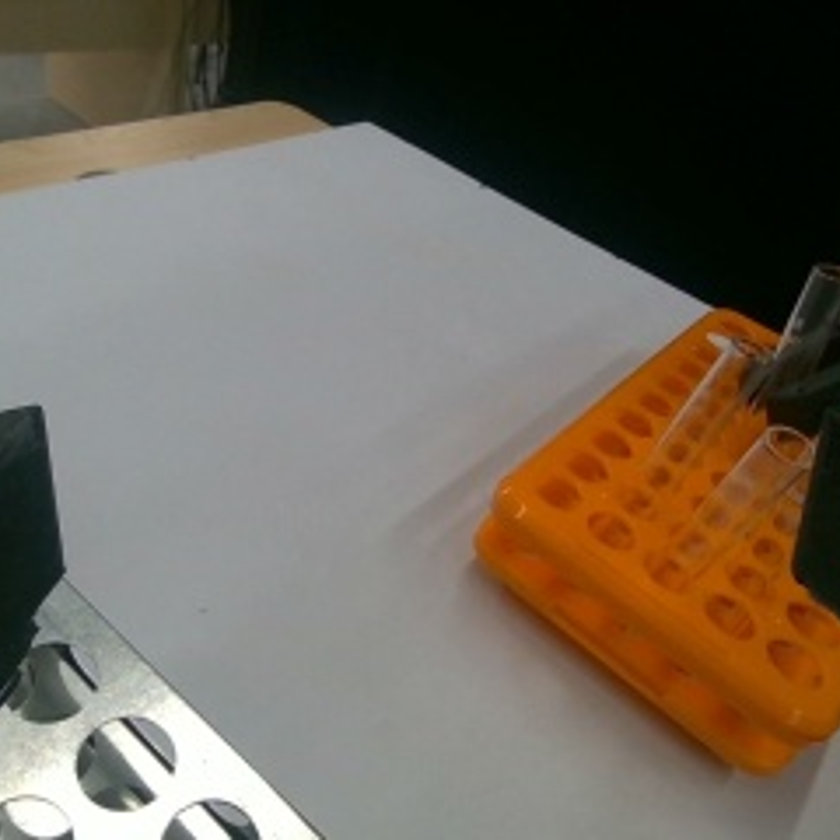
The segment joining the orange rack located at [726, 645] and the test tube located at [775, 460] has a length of 6 cm.
